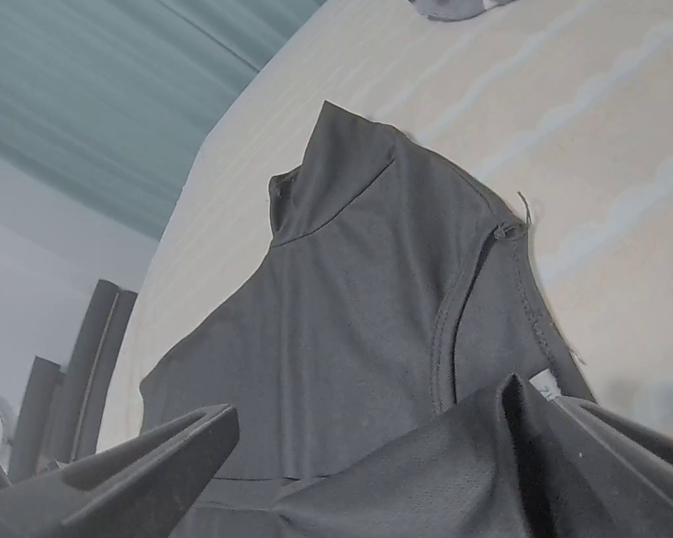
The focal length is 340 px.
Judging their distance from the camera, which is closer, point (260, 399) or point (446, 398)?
point (446, 398)

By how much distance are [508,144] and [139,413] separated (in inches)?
26.97

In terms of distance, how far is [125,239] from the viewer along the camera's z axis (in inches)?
92.25

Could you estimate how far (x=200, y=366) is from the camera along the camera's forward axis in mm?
395

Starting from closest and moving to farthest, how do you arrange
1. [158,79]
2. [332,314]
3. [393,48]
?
[332,314] → [393,48] → [158,79]

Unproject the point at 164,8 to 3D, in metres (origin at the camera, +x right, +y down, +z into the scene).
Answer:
(-0.814, -1.128, 1.199)

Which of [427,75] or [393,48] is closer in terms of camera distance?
[427,75]

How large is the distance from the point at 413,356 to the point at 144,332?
75.8cm

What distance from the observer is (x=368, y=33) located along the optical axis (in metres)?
0.46

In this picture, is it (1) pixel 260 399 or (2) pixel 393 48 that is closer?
(1) pixel 260 399

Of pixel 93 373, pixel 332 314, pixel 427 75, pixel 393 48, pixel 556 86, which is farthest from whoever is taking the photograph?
pixel 93 373

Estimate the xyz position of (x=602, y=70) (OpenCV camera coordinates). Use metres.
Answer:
(0.156, -0.117, 0.144)

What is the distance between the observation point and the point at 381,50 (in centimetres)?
38.7

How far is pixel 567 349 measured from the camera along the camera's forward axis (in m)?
0.12

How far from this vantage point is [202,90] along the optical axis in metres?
1.56

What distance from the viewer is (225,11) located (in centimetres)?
123.4

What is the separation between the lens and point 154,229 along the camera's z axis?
2455 millimetres

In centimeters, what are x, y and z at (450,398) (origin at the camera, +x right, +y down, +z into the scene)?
(5.3, 6.2, 15.2)

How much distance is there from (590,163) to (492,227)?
0.207 feet

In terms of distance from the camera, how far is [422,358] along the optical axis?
175mm

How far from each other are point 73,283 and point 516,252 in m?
2.63

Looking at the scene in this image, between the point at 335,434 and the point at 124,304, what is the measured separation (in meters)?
2.43

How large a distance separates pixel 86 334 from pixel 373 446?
7.924 feet
